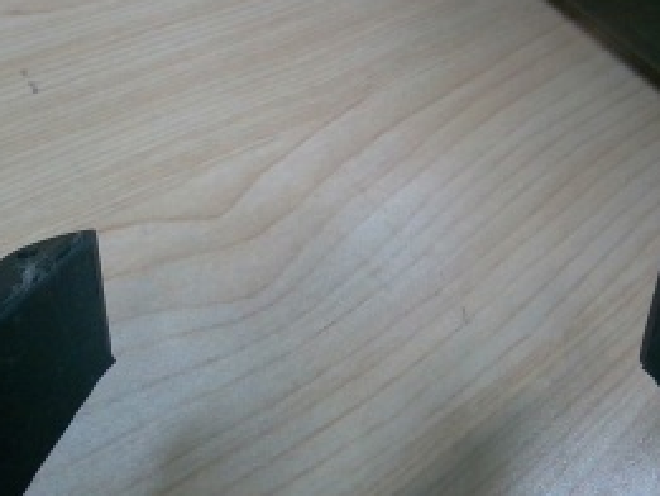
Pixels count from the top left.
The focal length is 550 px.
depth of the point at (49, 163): 15.0 centimetres.
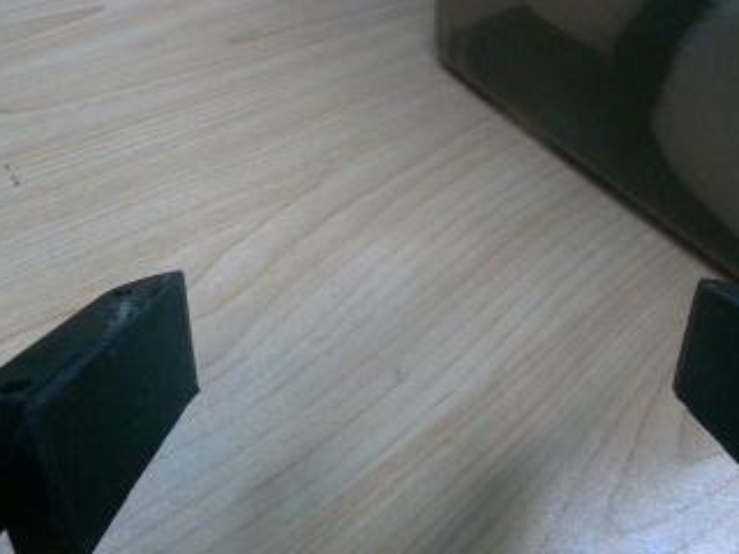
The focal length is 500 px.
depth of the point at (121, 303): 7.8 centimetres.
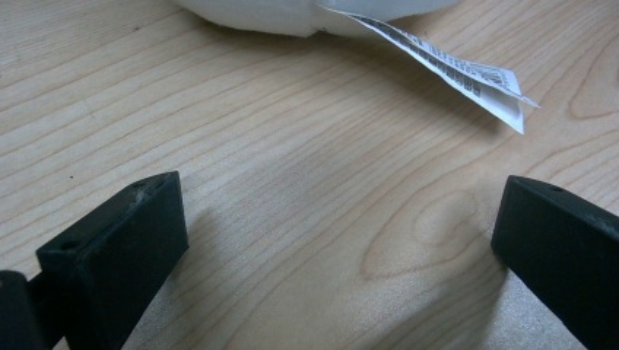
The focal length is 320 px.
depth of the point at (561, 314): 6.5 centimetres.
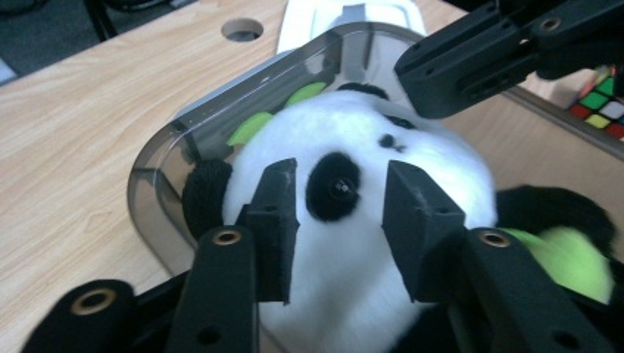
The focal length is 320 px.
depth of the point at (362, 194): 11.6 centimetres.
